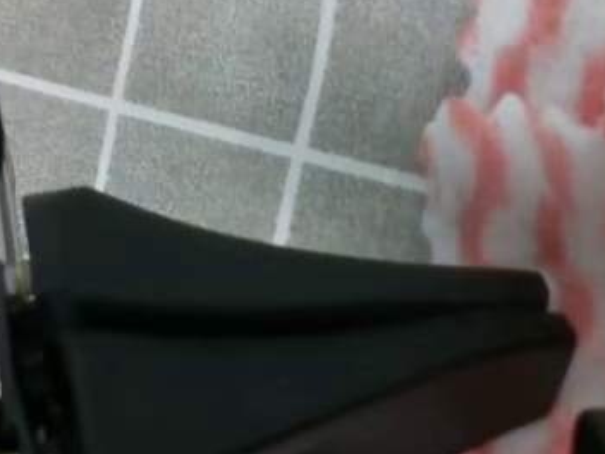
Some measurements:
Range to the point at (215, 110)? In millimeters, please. roughly 202 mm
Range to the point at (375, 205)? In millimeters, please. roughly 181 mm
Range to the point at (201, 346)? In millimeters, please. roughly 118 mm
